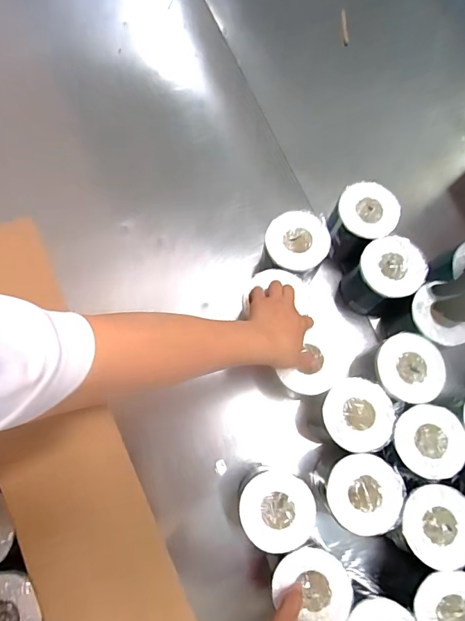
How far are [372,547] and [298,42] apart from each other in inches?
46.93

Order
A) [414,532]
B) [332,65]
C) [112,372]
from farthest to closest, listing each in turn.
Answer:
1. [332,65]
2. [414,532]
3. [112,372]

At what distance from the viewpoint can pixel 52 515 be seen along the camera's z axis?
29.6 cm

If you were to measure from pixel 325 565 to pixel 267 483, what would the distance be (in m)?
0.114

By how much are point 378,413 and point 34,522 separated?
408 millimetres

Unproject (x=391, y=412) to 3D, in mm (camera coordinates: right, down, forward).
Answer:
(207, 133, 517)

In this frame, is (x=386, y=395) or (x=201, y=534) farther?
(x=201, y=534)

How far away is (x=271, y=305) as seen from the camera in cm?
49.1

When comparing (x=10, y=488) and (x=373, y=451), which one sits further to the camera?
(x=373, y=451)

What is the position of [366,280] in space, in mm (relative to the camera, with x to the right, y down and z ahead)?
(195, -44, 578)

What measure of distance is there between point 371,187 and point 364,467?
40.4cm

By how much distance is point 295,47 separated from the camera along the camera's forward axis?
3.576ft

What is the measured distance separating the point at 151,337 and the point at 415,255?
43.9 centimetres

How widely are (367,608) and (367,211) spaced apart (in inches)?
20.62

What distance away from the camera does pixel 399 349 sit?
0.543m

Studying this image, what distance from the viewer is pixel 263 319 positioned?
0.460 meters

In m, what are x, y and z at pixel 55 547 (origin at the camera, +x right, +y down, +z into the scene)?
(-0.130, 0.174, 0.291)

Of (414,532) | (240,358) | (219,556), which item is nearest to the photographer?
(240,358)

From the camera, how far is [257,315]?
468 mm

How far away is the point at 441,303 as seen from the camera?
1.824 ft

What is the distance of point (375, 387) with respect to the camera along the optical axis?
530 mm

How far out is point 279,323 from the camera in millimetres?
471

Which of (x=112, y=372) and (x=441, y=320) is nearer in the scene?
(x=112, y=372)
